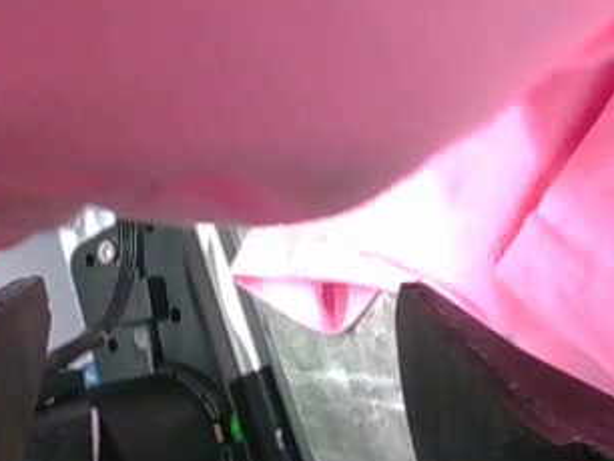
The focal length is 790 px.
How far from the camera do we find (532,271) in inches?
9.64

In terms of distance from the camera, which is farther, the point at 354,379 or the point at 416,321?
the point at 354,379

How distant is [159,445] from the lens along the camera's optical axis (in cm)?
28.0

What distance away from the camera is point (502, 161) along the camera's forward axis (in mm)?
244

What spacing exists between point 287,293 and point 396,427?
62 mm

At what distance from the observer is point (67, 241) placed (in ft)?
1.224

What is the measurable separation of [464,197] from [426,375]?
134 mm

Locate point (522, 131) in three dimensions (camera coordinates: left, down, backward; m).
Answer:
(-0.064, -0.030, -0.239)

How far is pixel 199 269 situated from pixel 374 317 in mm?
80

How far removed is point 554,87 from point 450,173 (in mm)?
41

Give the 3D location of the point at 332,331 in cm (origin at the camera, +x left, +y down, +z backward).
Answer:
(-0.9, 3.7, -29.2)

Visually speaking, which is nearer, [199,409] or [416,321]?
[416,321]

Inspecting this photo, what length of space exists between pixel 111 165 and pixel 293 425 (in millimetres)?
232

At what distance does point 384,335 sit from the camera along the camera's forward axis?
0.281 metres

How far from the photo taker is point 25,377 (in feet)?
0.426

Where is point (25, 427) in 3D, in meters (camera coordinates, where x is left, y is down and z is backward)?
(0.048, 0.033, -0.131)

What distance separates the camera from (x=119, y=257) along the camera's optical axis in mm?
345

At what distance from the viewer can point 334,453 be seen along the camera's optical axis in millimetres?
293

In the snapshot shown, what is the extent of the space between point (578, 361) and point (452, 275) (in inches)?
1.76

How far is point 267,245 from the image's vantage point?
0.980 ft
